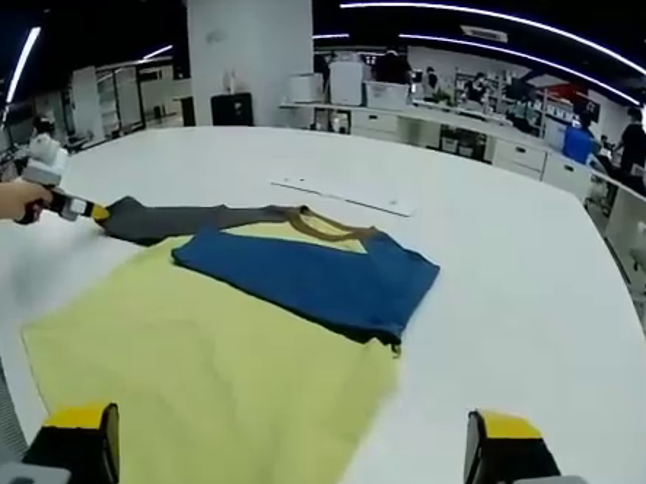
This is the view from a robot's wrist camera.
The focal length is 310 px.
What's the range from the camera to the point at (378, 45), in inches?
About 220.7in.

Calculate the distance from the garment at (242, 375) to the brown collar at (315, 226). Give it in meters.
Estimated: 0.264m.

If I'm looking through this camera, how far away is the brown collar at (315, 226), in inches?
The brown collar at (315, 226) sits about 17.6in away.

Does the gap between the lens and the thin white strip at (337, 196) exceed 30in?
no

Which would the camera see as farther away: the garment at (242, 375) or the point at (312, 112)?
I think the point at (312, 112).

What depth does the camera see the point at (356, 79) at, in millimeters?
About 2226mm.

